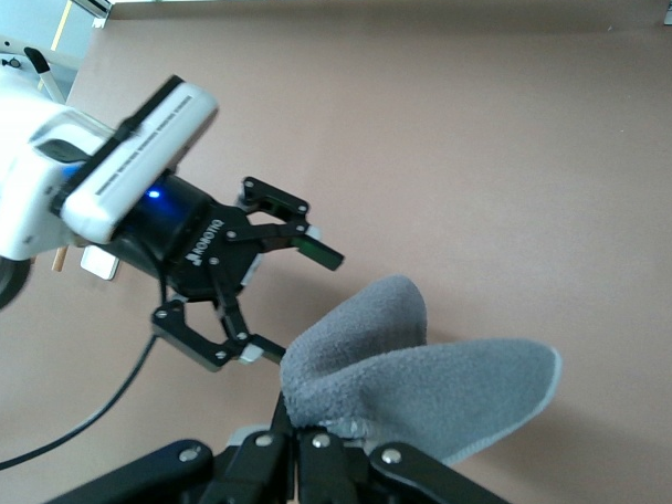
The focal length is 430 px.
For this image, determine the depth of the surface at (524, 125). 0.528 metres
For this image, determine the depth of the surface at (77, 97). 1.068 metres
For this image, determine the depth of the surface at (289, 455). 0.123 metres
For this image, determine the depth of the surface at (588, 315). 0.459 metres
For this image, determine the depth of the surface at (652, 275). 0.438 metres
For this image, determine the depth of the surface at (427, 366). 0.158 metres
